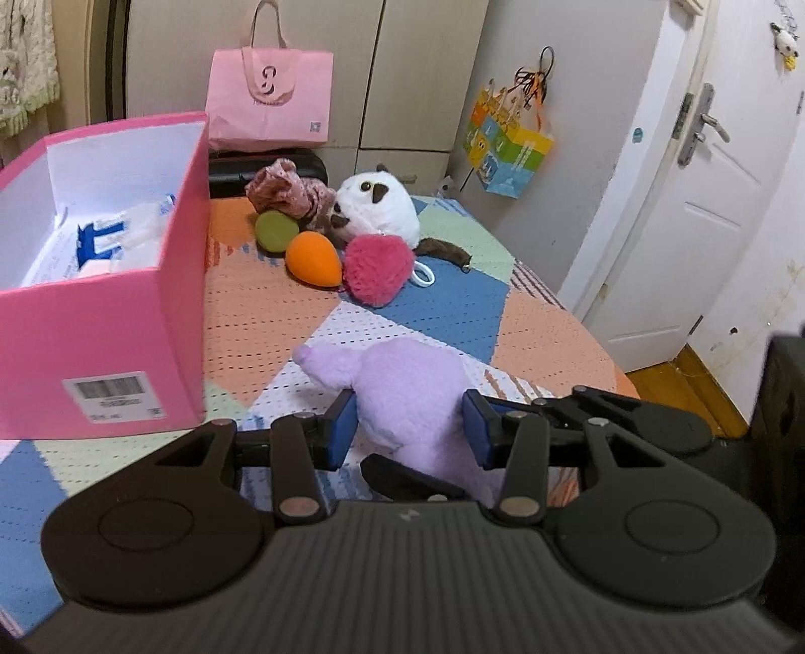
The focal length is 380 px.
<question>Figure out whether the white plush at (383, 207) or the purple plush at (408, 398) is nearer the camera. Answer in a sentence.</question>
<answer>The purple plush is nearer.</answer>
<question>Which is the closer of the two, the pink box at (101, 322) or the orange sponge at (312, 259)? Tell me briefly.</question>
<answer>Going with the pink box.</answer>
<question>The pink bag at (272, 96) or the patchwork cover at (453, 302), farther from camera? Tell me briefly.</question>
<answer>Farther: the pink bag</answer>
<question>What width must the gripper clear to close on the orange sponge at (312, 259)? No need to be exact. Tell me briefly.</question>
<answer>The orange sponge at (312, 259): about 2 inches.</answer>
